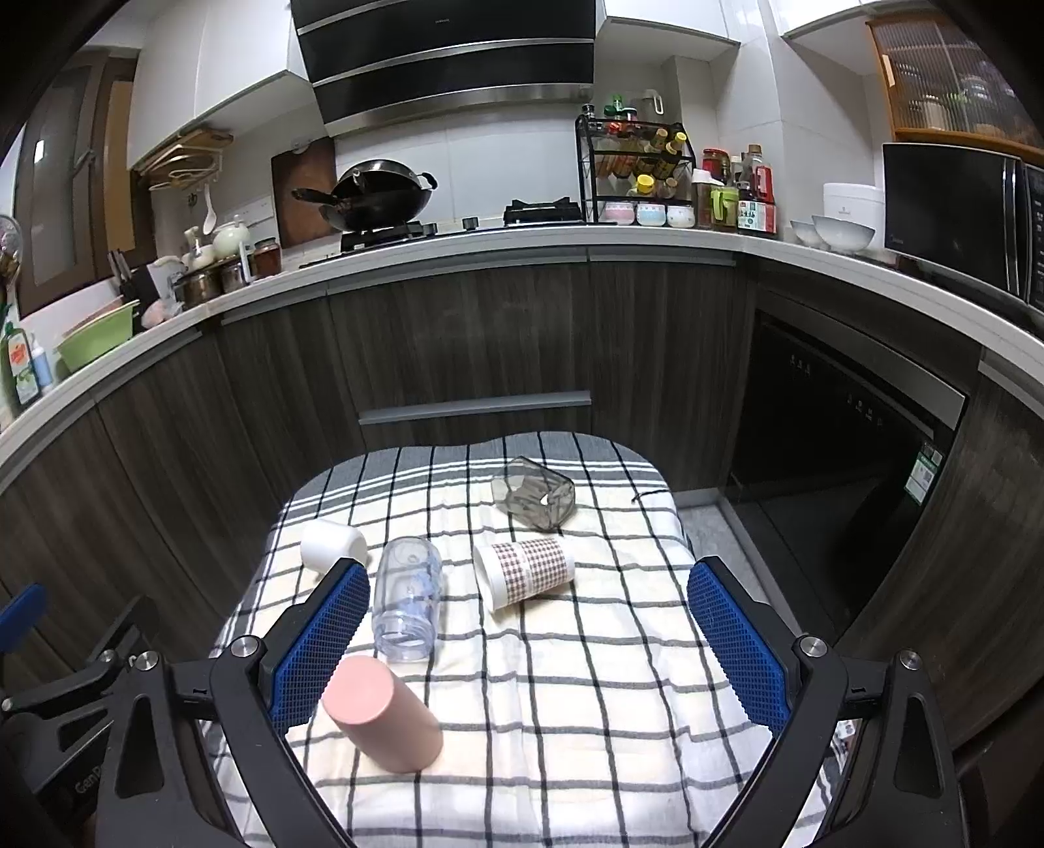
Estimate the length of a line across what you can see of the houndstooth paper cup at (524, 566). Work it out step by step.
Actual span ≈ 5.5 cm
Edges: (520, 542), (530, 596)
Apparent span = √((530 - 520)² + (596 - 542)²) = 55 px
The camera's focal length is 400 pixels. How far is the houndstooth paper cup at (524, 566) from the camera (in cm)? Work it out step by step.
Distance from the camera = focal length · actual span / apparent span = 400 · 5.5 / 55 = 40.0 cm
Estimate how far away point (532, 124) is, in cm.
101.9
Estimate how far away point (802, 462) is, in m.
0.677
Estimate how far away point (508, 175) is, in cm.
112.1
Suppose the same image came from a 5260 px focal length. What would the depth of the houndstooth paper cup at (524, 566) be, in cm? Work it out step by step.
Distance from the camera = focal length · actual span / apparent span = 5260 · 5.5 / 55 = 526.0 cm
